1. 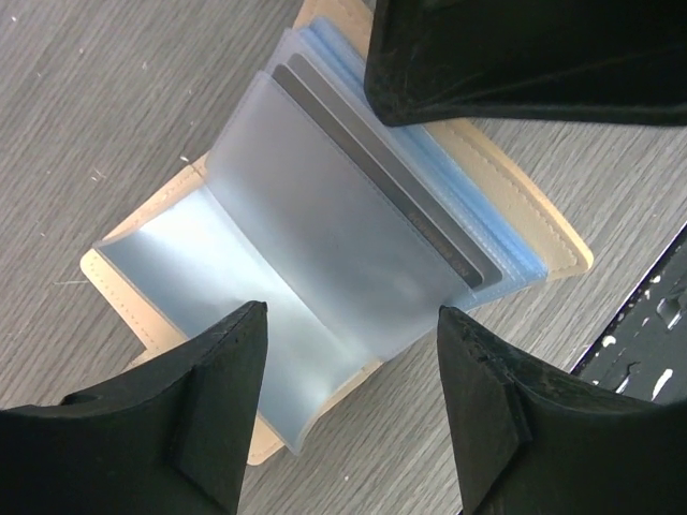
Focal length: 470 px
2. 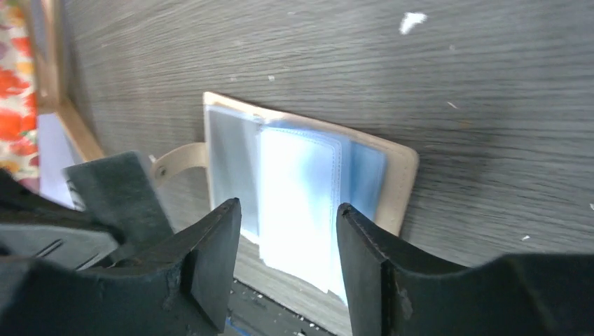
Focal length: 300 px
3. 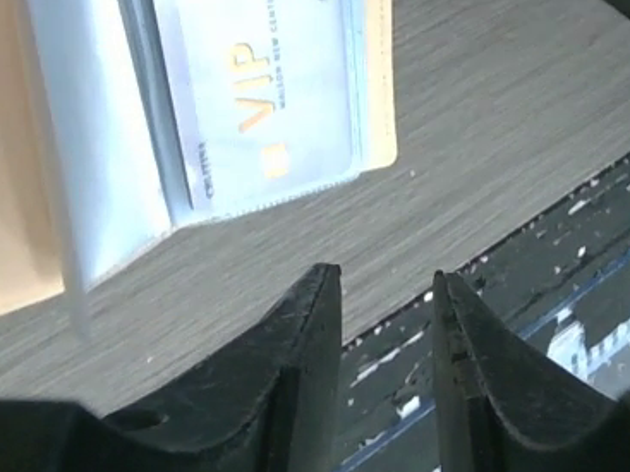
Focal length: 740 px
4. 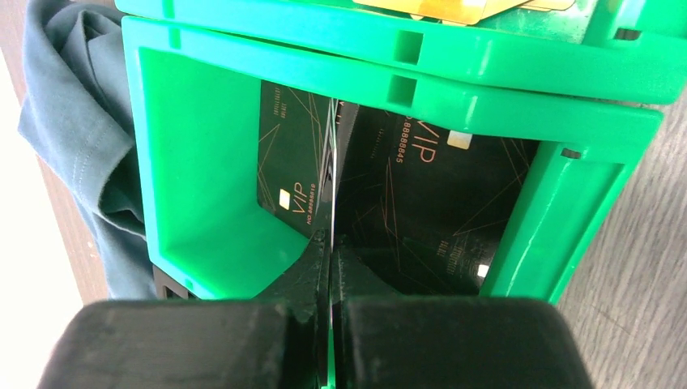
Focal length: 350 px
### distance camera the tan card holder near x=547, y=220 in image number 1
The tan card holder near x=547, y=220 in image number 1 appears at a camera distance of 12.1cm.

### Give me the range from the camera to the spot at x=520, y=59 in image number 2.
In camera coordinates, the spot at x=520, y=59 in image number 2 has a depth of 10.2cm.

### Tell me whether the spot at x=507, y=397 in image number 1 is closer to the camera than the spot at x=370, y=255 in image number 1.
yes

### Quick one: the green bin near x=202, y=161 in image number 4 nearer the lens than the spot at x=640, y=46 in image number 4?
no

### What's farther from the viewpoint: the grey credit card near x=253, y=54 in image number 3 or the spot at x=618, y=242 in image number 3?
For the grey credit card near x=253, y=54 in image number 3 versus the spot at x=618, y=242 in image number 3, the deeper object is the spot at x=618, y=242 in image number 3.

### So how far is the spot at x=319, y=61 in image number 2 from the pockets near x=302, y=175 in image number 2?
Straight-line distance, the spot at x=319, y=61 in image number 2 to the pockets near x=302, y=175 in image number 2: 5.9cm.

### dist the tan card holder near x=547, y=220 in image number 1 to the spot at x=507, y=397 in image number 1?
The distance separating the tan card holder near x=547, y=220 in image number 1 and the spot at x=507, y=397 in image number 1 is roughly 6.1cm.

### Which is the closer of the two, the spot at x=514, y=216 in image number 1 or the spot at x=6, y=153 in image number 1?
Out of the spot at x=514, y=216 in image number 1 and the spot at x=6, y=153 in image number 1, closest to the camera is the spot at x=514, y=216 in image number 1.

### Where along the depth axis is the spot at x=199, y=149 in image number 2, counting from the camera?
From the lens, the spot at x=199, y=149 in image number 2 is about 24.3cm away.

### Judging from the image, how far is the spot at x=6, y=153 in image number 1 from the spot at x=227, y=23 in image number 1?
The vector from the spot at x=6, y=153 in image number 1 to the spot at x=227, y=23 in image number 1 has a length of 9.5cm.

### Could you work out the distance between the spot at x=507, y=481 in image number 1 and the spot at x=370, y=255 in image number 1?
The estimated distance from the spot at x=370, y=255 in image number 1 to the spot at x=507, y=481 in image number 1 is 8.4cm.

